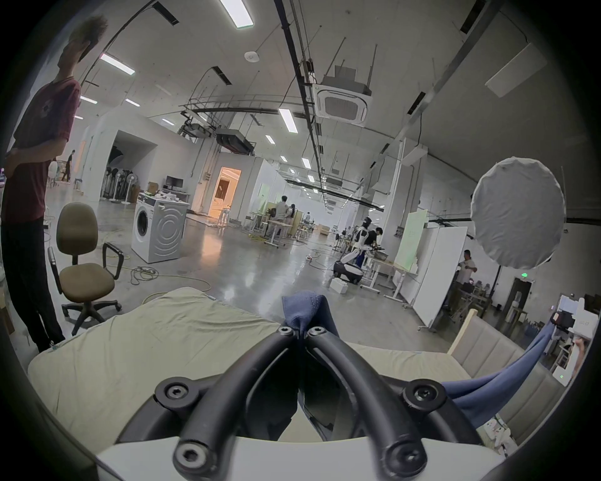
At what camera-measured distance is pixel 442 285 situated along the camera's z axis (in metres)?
2.24

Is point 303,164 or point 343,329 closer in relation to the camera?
point 343,329

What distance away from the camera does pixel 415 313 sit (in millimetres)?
2902

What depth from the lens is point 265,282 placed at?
2681 mm

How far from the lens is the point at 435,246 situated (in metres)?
2.85

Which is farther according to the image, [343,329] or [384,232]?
[384,232]

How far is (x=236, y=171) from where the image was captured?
683.3 cm

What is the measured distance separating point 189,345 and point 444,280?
3252mm

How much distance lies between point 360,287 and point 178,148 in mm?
8070

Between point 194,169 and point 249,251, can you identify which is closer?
point 249,251

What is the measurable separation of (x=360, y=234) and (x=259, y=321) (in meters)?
3.40

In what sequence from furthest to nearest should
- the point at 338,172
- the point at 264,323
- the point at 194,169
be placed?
1. the point at 338,172
2. the point at 194,169
3. the point at 264,323

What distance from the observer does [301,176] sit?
758.6 cm

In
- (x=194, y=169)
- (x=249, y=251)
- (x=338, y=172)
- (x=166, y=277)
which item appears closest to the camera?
(x=166, y=277)

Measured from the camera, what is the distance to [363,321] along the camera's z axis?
86.69 inches

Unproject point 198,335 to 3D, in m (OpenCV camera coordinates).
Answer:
(-0.449, 0.416, 0.630)

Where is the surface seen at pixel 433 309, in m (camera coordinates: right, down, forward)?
(2.180, 1.118, 2.268)

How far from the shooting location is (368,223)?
4020 millimetres

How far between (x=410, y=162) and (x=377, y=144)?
2.88 m

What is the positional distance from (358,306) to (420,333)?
1142mm

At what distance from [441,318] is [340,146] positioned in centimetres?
763.8

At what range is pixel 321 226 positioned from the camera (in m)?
7.45

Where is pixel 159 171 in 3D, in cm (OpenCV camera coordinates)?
(-528.9, -262.1, 498.4)
